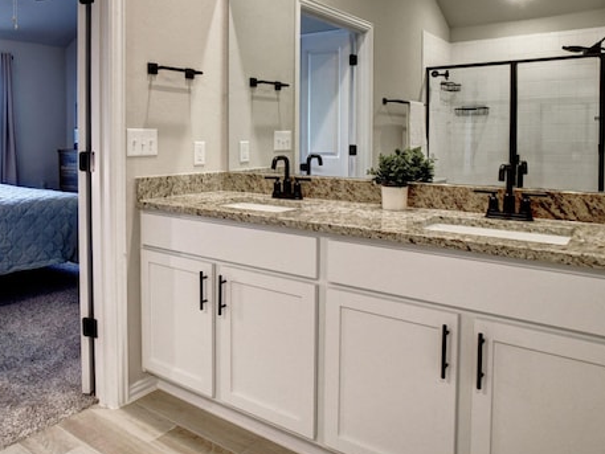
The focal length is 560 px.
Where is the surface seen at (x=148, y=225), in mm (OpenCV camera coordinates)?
(-631, -5, 2243)

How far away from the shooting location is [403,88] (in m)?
2.21

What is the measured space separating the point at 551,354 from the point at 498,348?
123 millimetres

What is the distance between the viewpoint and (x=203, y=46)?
98.1 inches

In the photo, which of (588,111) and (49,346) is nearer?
(588,111)

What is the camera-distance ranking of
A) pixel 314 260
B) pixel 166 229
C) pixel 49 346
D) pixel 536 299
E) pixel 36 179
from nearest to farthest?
pixel 536 299 → pixel 314 260 → pixel 166 229 → pixel 49 346 → pixel 36 179

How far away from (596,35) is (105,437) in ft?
7.18

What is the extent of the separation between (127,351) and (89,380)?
0.22 meters

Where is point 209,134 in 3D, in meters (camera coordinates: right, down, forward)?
(-0.44, -0.44, 2.59)

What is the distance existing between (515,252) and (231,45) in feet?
5.72

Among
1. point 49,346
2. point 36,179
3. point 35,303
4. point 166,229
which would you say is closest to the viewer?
point 166,229

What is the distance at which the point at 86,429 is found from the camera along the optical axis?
2092 mm

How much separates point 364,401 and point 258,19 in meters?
1.79

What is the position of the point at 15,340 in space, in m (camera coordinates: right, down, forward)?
(-1.56, 0.62, 2.94)

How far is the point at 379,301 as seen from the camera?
5.52 ft

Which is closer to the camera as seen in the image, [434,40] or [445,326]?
[445,326]

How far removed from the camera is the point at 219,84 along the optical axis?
2614mm

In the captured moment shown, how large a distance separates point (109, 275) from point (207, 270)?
0.44 meters

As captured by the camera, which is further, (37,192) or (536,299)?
(37,192)

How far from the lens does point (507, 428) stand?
1508mm

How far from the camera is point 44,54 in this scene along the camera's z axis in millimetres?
6654

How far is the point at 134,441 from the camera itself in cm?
204

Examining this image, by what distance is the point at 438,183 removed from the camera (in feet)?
7.07
